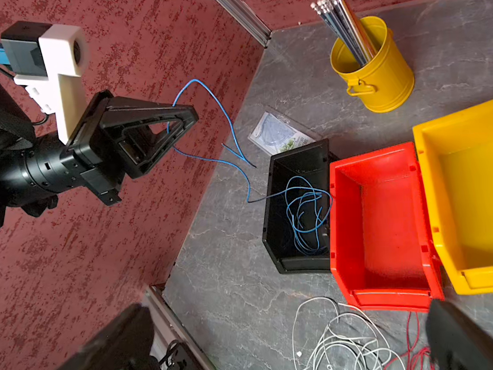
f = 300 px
Sliding the black bin located at (306, 161) over to the yellow bin located at (379, 82) would move it in the image in this vertical direction: up.
To line the yellow bin located at (379, 82) up with the gripper, the robot's other arm would have to move it in this image to the left.
The correct sideways move for the gripper to line up with the black bin located at (306, 161) is to the right.
